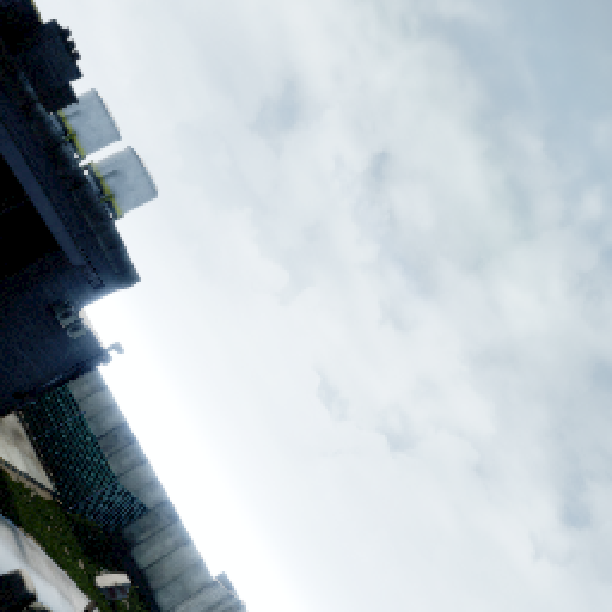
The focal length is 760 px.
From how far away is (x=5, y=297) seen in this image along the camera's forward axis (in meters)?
23.2

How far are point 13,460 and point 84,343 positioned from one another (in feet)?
18.8

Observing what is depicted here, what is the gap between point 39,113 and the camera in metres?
24.5

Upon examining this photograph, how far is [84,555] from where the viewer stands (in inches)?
1269

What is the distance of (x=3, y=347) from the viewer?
82.5 ft

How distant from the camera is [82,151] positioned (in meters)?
59.4

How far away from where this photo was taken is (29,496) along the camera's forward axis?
29.1 meters

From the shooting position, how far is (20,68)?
2534 cm

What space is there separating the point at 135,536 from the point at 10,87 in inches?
915

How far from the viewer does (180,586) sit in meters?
37.9

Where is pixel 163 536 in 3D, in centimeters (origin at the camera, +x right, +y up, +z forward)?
(-712, -1169, 3900)

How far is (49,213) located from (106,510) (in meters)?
20.2

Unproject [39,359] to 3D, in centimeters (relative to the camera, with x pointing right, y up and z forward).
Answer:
(-904, -186, 2682)

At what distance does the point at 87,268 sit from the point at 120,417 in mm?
19078

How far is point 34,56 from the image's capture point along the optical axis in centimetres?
2697

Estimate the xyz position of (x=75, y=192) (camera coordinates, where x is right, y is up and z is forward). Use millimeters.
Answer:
(-6743, 3323, 23196)

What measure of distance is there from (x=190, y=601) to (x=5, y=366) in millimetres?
18785

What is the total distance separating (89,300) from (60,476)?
12.0 metres
